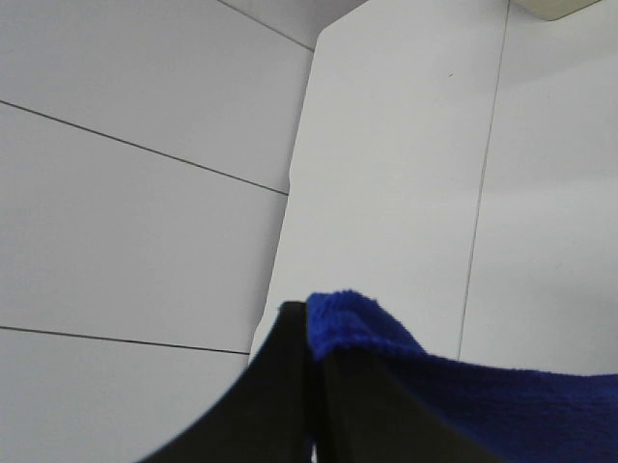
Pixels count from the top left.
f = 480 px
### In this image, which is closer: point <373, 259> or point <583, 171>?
Comparing point <373, 259> with point <583, 171>, the nearer to the camera is point <583, 171>.

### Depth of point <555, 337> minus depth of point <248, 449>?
The extra depth of point <555, 337> over point <248, 449> is 50.0 cm.

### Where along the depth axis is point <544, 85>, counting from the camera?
In camera coordinates, point <544, 85> has a depth of 66.1 cm.

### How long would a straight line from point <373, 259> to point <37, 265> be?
The vector from point <373, 259> to point <37, 265> has a length of 65.2 cm.

